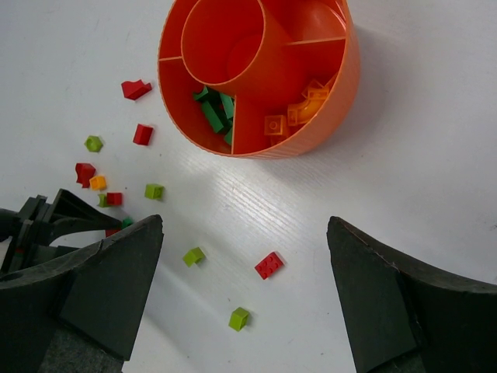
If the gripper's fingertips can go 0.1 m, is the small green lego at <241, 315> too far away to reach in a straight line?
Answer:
Yes
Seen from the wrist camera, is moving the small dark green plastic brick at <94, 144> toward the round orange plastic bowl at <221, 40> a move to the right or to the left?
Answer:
Right
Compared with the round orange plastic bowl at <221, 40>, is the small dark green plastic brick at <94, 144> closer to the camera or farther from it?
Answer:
Farther
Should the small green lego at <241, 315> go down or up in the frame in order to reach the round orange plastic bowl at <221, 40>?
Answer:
Up
